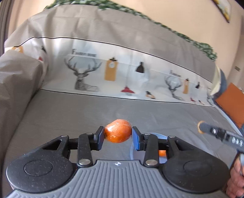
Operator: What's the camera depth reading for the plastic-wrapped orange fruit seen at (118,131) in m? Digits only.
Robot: 0.134
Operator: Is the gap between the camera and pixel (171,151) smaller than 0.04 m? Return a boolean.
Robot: False
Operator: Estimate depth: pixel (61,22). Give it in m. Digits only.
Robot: 0.415
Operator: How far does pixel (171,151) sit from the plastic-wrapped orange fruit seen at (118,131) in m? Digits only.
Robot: 0.074
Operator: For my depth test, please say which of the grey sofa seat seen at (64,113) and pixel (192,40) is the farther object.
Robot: pixel (192,40)
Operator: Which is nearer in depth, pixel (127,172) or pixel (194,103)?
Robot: pixel (127,172)
